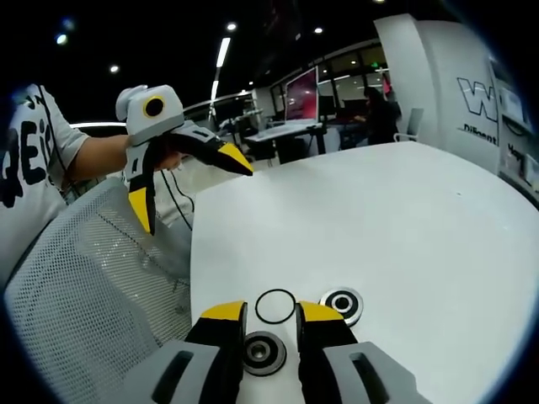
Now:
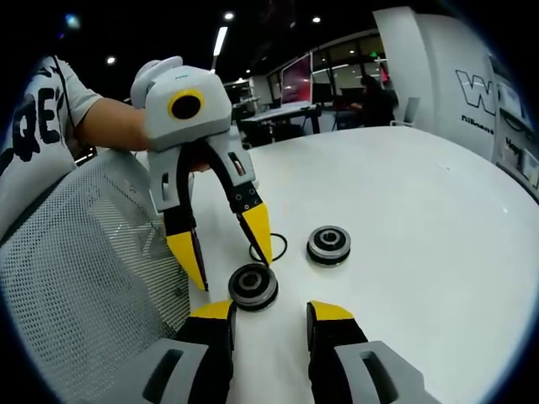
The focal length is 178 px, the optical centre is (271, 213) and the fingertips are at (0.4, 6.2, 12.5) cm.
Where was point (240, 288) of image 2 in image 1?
[249, 359]
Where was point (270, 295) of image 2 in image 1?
[279, 366]
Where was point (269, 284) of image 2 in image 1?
[277, 355]
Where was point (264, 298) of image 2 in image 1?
[273, 369]
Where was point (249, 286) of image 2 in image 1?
[258, 358]
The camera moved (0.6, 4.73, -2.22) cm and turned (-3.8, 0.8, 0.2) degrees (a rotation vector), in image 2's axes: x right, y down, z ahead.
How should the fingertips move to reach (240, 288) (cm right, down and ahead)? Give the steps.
Same point in image 1: (249, 359)
Lens distortion: too large to triangulate
Depth by eye ≈ 13.6 cm
Right of the camera ≈ -2.6 cm
Down from the camera ≈ 6.2 cm
From the fingertips = (right, down, depth) − fingertips = (-2.6, 6.2, 13.6) − (0.4, 6.2, 12.5) = (-3.0, 0.0, 1.1) cm
Between the fingers? maybe
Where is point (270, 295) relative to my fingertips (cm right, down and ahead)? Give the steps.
Same point in image 1: (279, 366)
Lens distortion: too large to triangulate
Depth by eye ≈ 13.1 cm
Right of the camera ≈ -0.1 cm
Down from the camera ≈ 6.6 cm
From the fingertips = (right, down, depth) − fingertips = (-0.1, 6.6, 13.1) − (0.4, 6.2, 12.5) = (-0.5, 0.4, 0.6) cm
Between the fingers? maybe
